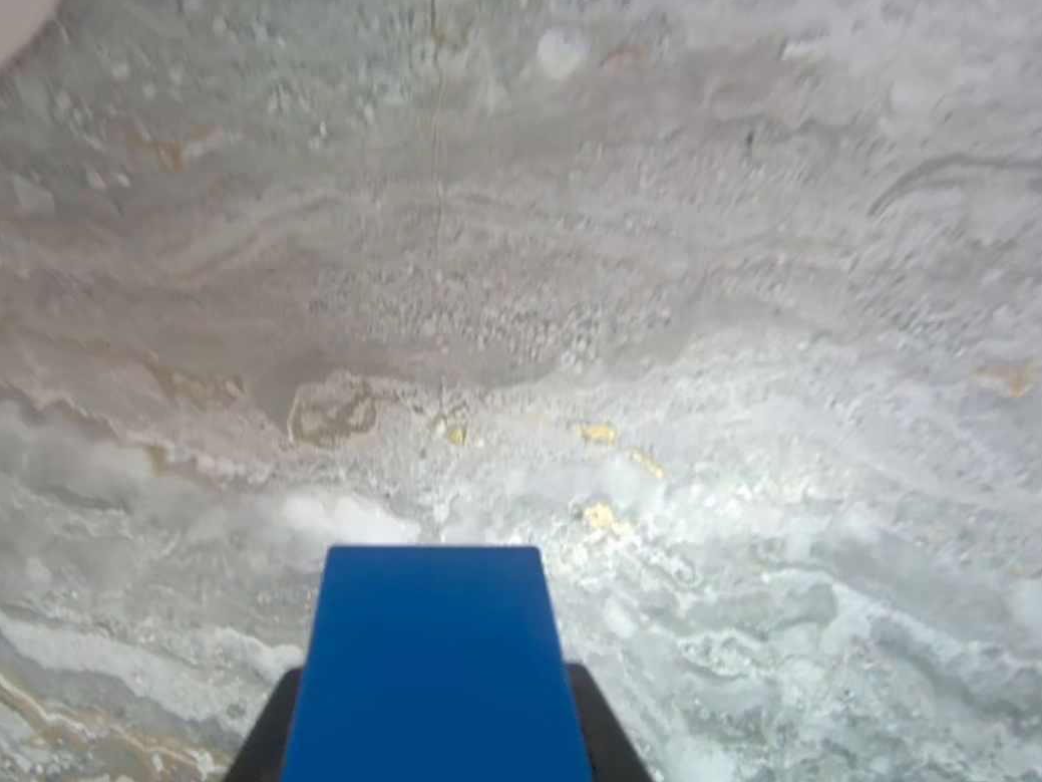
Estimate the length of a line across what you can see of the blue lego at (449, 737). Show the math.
Actual size ~ 3.2 cm
Edges: (288, 737), (582, 737)
Apparent size = 582 - 288 = 294 px
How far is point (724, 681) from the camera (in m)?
0.170
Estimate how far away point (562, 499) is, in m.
0.164
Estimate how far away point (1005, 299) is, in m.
0.156
